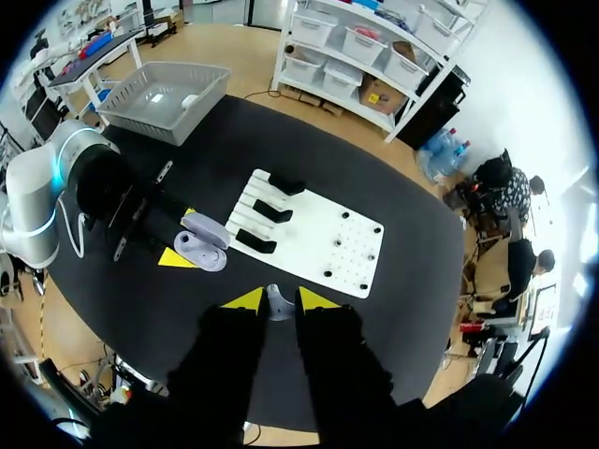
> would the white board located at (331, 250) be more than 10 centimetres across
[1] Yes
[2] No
1
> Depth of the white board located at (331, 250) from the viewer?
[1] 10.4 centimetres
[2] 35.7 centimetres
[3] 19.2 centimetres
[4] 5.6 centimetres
2
